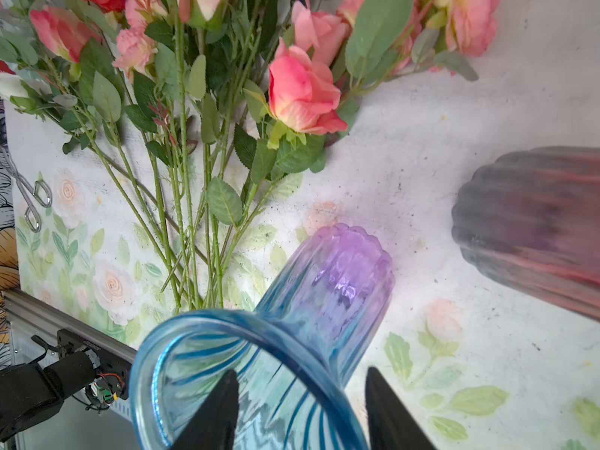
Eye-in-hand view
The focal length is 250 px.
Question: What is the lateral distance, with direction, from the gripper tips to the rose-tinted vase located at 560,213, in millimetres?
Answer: right: 133 mm

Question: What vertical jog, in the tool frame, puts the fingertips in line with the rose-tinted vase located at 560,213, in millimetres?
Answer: up: 40 mm

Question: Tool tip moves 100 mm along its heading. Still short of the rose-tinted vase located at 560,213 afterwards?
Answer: no

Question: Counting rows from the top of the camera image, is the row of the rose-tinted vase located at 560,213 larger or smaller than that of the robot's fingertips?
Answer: smaller

